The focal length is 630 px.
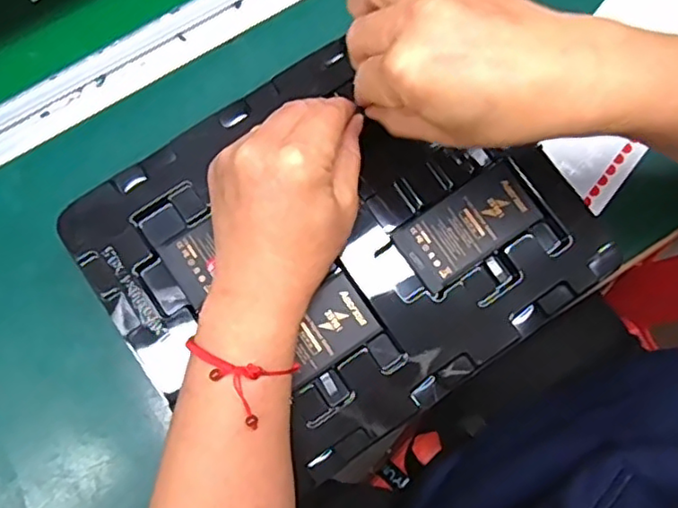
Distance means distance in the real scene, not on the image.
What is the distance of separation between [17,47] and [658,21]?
1.673ft

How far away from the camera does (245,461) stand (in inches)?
12.03

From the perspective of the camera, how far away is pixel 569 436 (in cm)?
34.5

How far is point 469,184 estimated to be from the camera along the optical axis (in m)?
0.394

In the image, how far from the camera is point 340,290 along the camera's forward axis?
1.244 feet

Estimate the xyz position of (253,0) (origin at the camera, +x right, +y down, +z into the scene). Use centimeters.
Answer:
(-6.6, -19.6, 48.7)

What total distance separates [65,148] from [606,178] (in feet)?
1.305

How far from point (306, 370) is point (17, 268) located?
22.7 cm

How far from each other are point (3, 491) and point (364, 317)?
10.50 inches

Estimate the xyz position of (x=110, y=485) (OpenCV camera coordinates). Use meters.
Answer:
(-0.151, 0.153, 0.410)

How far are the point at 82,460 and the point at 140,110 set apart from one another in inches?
10.02

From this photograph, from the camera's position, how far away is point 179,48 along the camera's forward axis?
18.91 inches

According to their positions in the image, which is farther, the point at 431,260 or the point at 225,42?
the point at 225,42

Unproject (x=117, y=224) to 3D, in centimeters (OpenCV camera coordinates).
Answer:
(-13.3, -1.8, 37.5)

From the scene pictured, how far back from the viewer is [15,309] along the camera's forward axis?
43.4 cm

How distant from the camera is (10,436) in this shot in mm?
412

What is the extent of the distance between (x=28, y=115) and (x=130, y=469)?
0.268 meters

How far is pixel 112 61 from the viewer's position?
473mm

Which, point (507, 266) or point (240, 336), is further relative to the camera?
point (507, 266)

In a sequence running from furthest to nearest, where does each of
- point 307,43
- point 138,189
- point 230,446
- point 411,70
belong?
1. point 307,43
2. point 138,189
3. point 230,446
4. point 411,70

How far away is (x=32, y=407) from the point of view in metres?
0.418

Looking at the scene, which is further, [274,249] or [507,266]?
[507,266]

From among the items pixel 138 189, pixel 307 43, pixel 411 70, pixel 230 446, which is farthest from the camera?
pixel 307 43
